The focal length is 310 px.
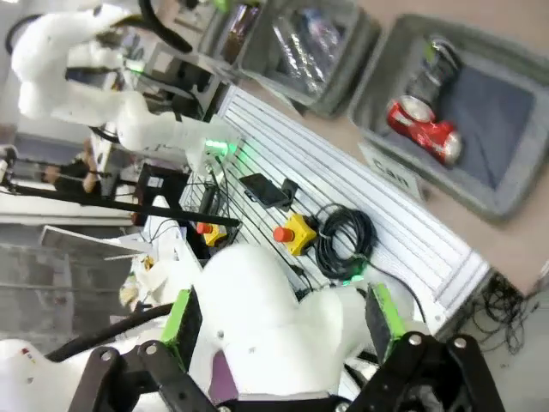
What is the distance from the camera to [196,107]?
2340 mm

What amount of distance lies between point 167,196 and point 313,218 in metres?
1.783

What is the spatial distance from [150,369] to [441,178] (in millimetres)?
374

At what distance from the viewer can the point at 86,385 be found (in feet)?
0.241

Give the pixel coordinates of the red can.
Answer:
[425,129]

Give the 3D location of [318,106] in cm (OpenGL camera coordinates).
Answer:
(7.9, 19.3, -54.0)

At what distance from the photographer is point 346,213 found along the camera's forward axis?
2.268 ft

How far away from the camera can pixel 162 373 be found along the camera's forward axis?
0.276 ft

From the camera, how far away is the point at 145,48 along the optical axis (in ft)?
6.648

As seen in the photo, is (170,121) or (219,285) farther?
(170,121)

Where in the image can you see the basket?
(506, 202)

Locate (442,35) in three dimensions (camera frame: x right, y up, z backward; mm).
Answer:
(270, 286, -393)

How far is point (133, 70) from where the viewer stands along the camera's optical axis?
6.345 feet

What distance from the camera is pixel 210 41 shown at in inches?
35.57

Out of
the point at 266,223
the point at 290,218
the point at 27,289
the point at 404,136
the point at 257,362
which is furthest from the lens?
the point at 27,289

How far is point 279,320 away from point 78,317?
2.882 metres

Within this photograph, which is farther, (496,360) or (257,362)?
(496,360)

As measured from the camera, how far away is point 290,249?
75.2cm

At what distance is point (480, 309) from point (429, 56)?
1086 mm
